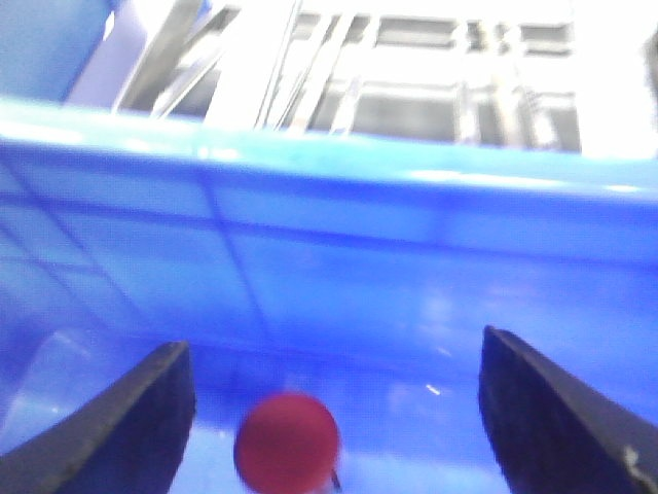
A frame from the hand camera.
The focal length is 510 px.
Which direction along the image's vertical axis must the gripper shift to point at the red button at [286, 442]?
Answer: down
I need the approach-axis distance from the fingertips to the red button at [286, 442]. Report lengths in meters. Leave out the unit.
Answer: 0.052
Is the red button at [286, 442] on the left or right of the gripper as seen in the photo?
Answer: left
